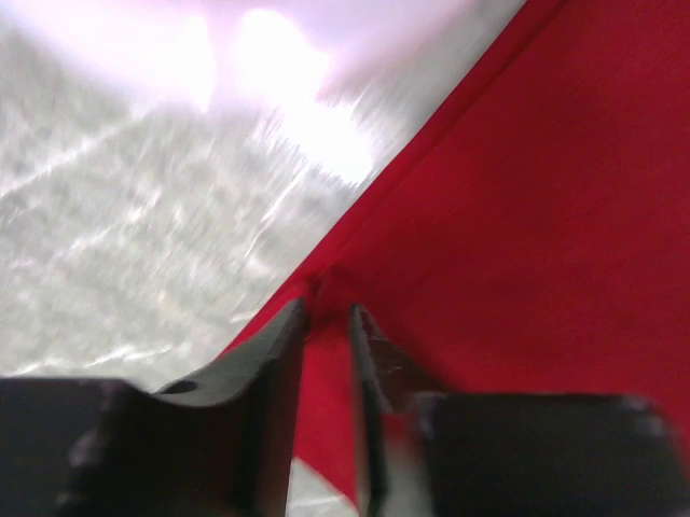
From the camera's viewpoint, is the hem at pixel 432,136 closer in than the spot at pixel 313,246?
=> yep
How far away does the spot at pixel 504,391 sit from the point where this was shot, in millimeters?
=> 183 mm
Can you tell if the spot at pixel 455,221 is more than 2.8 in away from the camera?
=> yep
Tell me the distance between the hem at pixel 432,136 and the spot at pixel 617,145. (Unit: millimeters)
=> 57 mm
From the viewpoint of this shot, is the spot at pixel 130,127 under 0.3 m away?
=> yep
